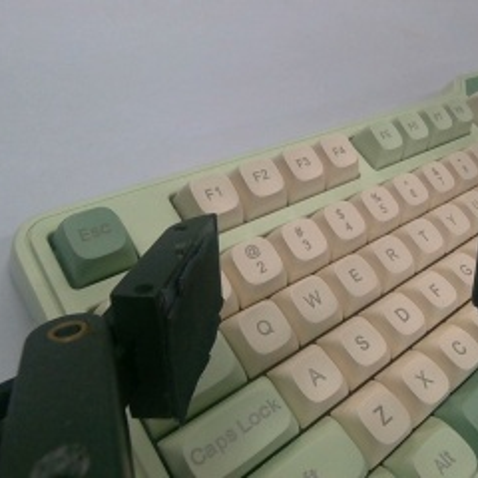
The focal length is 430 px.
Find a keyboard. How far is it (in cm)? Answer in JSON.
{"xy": [359, 385], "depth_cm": 12.6}
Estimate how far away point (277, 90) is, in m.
0.25
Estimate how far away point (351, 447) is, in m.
0.11
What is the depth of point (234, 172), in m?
0.15
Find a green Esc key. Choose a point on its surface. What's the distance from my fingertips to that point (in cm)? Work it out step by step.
Where the fingertips would meet: at (343, 247), depth ≈ 11.2 cm
Green Esc key: at (92, 243), depth ≈ 11.6 cm
Forward = object depth - fingertip depth = 11.6 - 11.2 = 0.4 cm
Right of the fingertips ≈ -6.7 cm
Down from the fingertips ≈ -0.1 cm
Straight-line distance = √(forward² + right² + down²) = √(0.4² + (-6.7)² + (-0.1)²) = 6.7 cm
